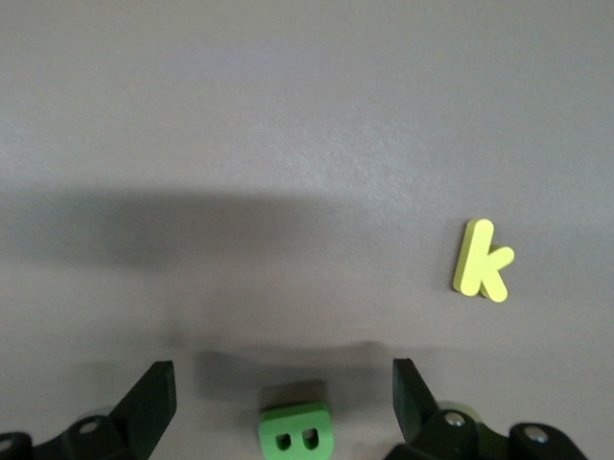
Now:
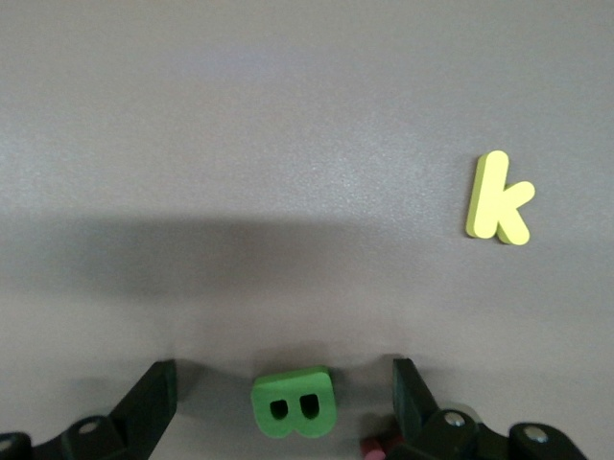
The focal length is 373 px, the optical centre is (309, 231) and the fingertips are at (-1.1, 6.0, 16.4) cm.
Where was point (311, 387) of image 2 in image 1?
[312, 423]
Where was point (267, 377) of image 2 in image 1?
[272, 411]
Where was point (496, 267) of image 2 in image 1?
[477, 318]
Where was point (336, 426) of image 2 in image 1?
[333, 455]
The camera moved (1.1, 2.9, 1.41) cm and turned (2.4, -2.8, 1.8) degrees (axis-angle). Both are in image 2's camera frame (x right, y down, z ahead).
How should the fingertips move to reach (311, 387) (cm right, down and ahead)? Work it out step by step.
In image 1: (312, 423)
Lens distortion: small
Without the rotation = (312, 423) rotated by (-2.4, 2.8, -1.8) degrees = (337, 443)
Disparity in y = 443 - 387 = 56 px
Pixels from centre = 443 - 231 = 212 px
Depth = (focal length * move down - pixels from centre * move ahead) / disparity = (373 * 2.9 - 212 * 1.41) / 56 = (1081.7 - 298.92) / 56 = 782.78 / 56 = 14.0 cm
Right of the camera = (x - centre x) * depth / focal length = (311 - 309) * 14.0 / 373 = 0.1 cm
Down from the camera = (y - centre y) * depth / focal length = (387 - 231) * 14.0 / 373 = 5.9 cm
From the fingertips = (right, down, depth) - fingertips = (0.1, 5.9, 14.0) - (-1.1, 6.0, 16.4) = (1.2, -0.1, -2.4) cm
Is that point where the fingertips would close? yes
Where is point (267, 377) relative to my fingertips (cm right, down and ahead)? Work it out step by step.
In image 1: (272, 411)
Lens distortion: small
Without the rotation = (272, 411) rotated by (-2.4, 2.8, -1.8) degrees = (296, 431)
Disparity in y = 431 - 377 = 54 px
Pixels from centre = 431 - 231 = 200 px
Depth = (focal length * move down - pixels from centre * move ahead) / disparity = (373 * 2.9 - 200 * 1.41) / 54 = (1081.7 - 282) / 54 = 799.7 / 54 = 14.8 cm
Right of the camera = (x - centre x) * depth / focal length = (267 - 309) * 14.8 / 373 = -1.7 cm
Down from the camera = (y - centre y) * depth / focal length = (377 - 231) * 14.8 / 373 = 5.8 cm
From the fingertips = (right, down, depth) - fingertips = (-1.7, 5.8, 14.8) - (-1.1, 6.0, 16.4) = (-0.6, -0.2, -1.6) cm
Is that point where the fingertips would close? yes
